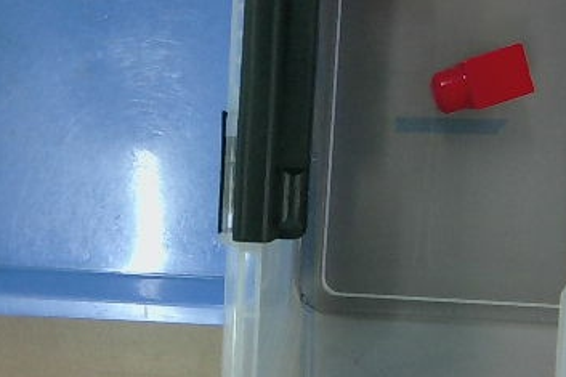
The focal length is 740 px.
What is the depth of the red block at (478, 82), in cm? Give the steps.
Real size ~ 5.9 cm
Opposite edges: (435, 96), (528, 67)
Size in pixels = sqrt((528 - 435)**2 + (96 - 67)**2) = 97 px
Distance = focal length * real size / size in pixels = 740 * 5.9 / 97 = 45.0 cm
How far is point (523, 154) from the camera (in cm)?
49.1
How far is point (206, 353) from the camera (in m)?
0.501
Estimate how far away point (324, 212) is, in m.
0.491
